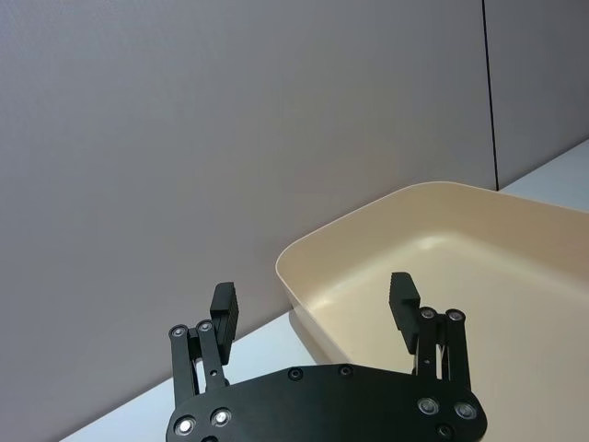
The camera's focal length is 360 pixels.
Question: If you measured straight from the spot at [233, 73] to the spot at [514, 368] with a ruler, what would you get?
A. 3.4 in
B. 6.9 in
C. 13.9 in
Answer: C

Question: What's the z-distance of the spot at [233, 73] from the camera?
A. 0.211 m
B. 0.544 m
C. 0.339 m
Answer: C

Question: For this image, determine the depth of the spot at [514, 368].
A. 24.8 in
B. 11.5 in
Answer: B

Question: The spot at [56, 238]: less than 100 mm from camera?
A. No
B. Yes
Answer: A

